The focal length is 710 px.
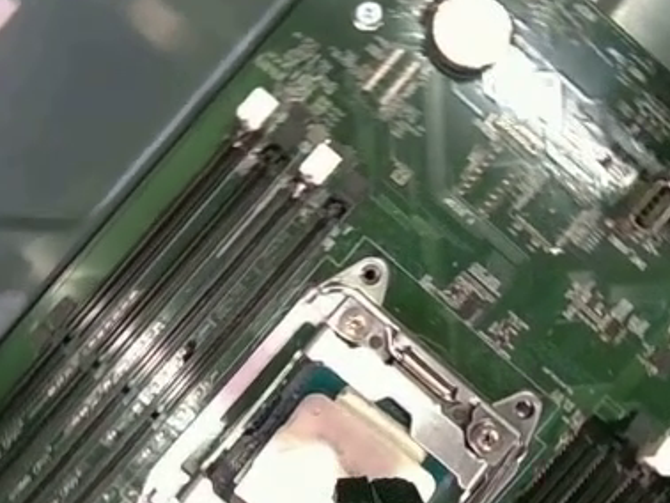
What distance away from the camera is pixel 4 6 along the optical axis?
8.4cm

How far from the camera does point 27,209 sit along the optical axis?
0.461ft

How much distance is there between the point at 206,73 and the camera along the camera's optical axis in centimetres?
17.6

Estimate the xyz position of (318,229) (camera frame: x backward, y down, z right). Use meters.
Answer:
(-0.188, -0.006, -0.005)

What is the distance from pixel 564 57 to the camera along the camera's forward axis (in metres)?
0.19

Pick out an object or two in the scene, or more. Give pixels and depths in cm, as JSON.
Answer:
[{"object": "cpu cover", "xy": [449, 401], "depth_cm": 18.8}]

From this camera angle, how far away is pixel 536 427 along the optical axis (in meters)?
0.19

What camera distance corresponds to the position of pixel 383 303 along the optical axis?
19.2 cm

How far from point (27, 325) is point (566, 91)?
0.16m

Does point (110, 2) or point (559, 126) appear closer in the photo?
point (110, 2)

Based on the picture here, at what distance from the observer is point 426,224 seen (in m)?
0.19

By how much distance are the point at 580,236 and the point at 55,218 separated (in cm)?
13.5

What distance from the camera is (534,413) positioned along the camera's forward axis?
19.2cm

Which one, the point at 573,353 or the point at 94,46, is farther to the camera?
the point at 573,353

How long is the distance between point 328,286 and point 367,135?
0.04 metres

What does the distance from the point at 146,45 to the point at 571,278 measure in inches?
4.98

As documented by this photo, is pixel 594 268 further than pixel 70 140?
Yes

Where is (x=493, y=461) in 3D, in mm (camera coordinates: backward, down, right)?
(-188, 56, 42)
